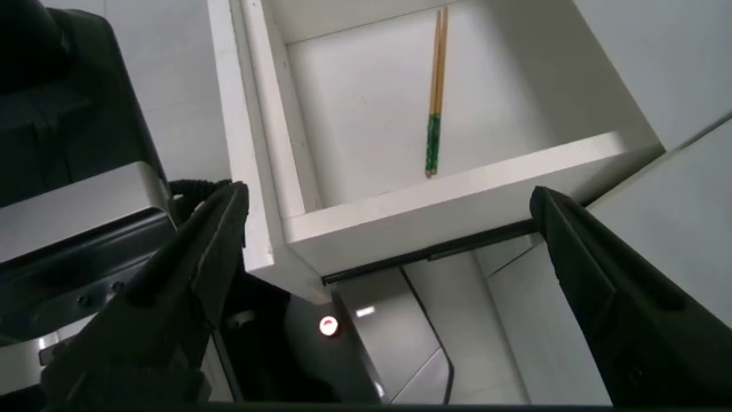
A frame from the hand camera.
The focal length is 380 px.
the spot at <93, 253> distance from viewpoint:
12 inches
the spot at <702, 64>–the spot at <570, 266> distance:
5 inches
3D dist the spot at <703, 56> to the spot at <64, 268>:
17 inches
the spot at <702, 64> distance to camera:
6 inches
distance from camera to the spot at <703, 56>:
6 inches
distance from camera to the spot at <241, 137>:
10 inches
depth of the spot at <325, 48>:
19 inches
